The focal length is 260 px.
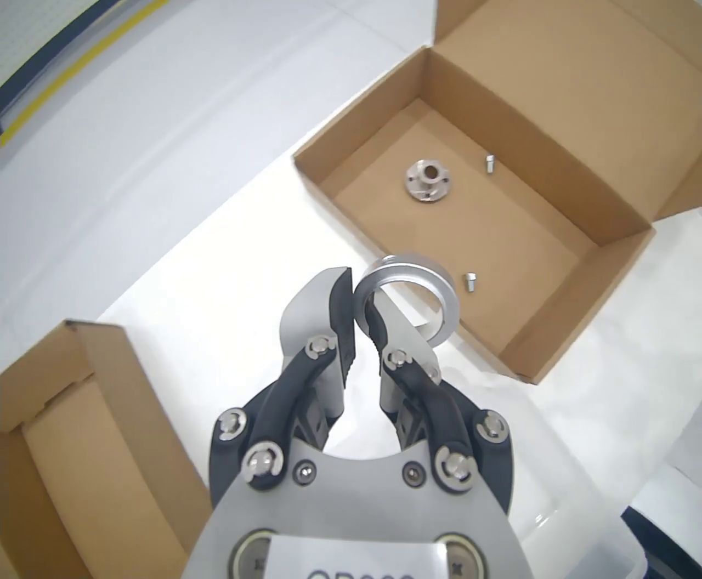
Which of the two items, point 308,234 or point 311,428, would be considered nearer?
point 311,428

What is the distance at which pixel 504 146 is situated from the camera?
289 mm

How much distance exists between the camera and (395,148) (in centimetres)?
31.2

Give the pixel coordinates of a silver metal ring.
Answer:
[407,299]

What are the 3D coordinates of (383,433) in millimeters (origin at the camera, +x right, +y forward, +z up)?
(42, 272, -149)

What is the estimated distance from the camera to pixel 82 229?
86.5 centimetres

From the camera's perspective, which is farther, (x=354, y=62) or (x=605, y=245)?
(x=354, y=62)

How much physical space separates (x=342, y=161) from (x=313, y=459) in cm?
31.4

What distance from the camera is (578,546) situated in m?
0.24

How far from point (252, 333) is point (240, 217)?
0.14 meters

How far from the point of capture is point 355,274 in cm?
29.8

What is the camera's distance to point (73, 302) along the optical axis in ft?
2.72

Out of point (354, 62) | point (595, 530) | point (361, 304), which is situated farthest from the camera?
point (354, 62)

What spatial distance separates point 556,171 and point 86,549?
68.5cm

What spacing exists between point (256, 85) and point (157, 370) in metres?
1.05

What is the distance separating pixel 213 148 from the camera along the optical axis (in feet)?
2.91

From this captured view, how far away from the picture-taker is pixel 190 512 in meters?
0.23

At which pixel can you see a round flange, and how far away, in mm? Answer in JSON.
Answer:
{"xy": [428, 181], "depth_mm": 285}

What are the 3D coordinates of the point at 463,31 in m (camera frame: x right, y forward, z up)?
(0.132, 0.266, 0.285)
